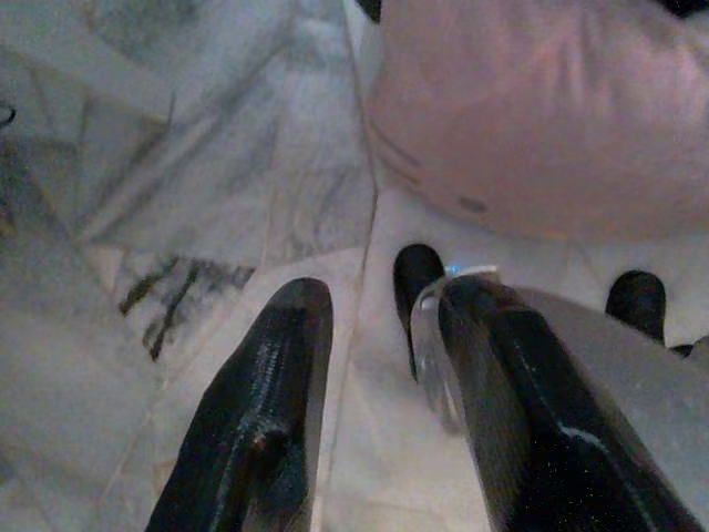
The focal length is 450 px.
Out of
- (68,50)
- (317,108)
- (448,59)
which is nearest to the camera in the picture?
(448,59)

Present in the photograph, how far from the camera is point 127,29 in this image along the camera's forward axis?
2.145 feet

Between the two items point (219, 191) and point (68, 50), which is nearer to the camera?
point (68, 50)

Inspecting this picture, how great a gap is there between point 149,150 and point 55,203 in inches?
6.60

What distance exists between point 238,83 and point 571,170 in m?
0.482

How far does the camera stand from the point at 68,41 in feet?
1.453

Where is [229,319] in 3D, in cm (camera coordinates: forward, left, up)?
(65.4, 18.7, -8.0)

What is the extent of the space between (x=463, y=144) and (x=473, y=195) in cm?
8.5

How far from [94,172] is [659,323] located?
32.22 inches

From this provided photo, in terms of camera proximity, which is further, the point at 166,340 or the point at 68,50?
the point at 166,340

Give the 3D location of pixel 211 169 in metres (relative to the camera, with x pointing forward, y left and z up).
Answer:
(0.649, 0.213, 0.138)

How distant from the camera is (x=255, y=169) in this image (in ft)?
2.110

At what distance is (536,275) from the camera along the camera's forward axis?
611mm

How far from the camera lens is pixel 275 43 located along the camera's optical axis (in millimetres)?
636

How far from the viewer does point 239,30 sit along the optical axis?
25.18 inches

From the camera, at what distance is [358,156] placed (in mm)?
629

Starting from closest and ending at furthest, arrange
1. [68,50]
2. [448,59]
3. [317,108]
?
[448,59]
[68,50]
[317,108]

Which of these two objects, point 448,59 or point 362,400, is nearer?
point 448,59

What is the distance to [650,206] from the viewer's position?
364 mm

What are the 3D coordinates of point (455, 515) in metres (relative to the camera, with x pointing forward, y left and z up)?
(0.637, -0.137, -0.356)

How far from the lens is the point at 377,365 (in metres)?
0.637

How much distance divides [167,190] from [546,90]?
1.764 feet

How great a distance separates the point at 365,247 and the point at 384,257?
0.102ft
